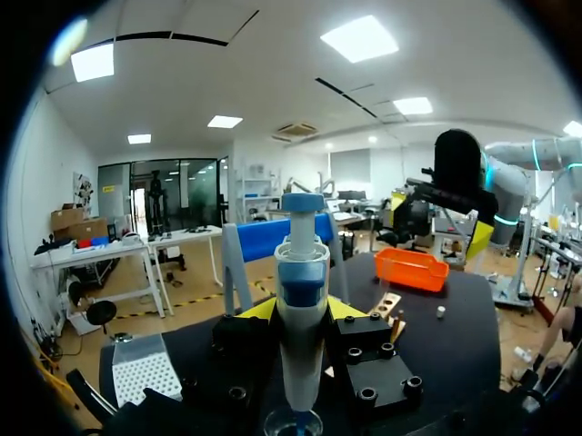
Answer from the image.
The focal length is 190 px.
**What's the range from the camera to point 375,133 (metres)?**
The camera is 3.951 metres from point 375,133.

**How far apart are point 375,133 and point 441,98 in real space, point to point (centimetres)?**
They're about 216.4 centimetres apart.

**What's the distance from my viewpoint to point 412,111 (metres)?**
About 2.496 metres from the camera.

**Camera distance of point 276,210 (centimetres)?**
Close to 367.8 centimetres.

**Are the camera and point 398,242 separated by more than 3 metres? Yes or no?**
No.

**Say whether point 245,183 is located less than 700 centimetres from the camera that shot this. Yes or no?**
Yes.

